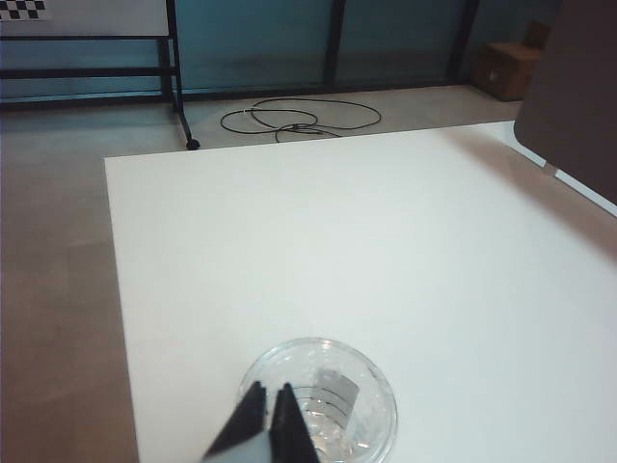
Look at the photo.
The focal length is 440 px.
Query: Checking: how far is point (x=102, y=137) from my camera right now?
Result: About 2156 millimeters
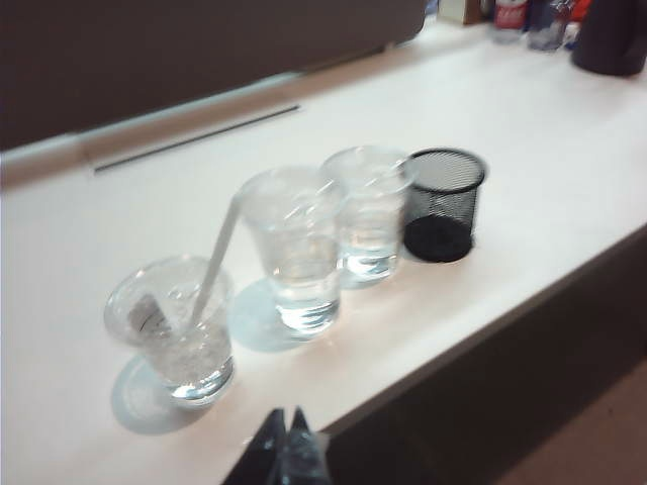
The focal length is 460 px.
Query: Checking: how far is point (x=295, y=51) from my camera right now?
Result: About 954 millimeters
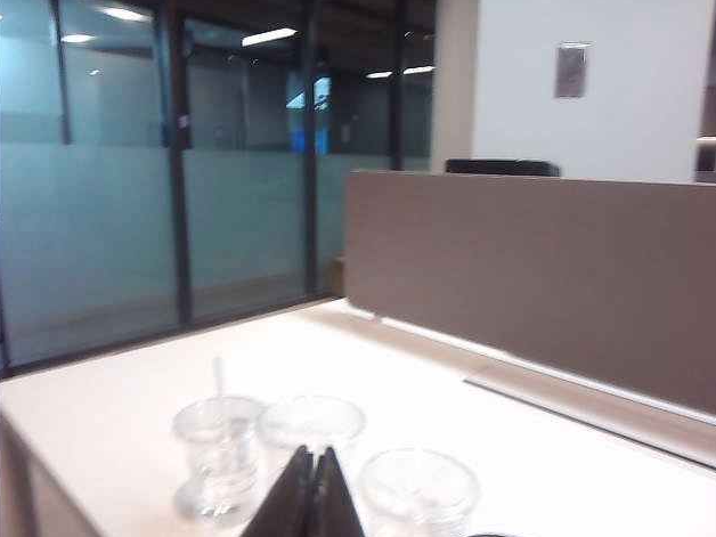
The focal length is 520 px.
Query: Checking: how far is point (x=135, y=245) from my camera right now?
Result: About 2978 millimeters
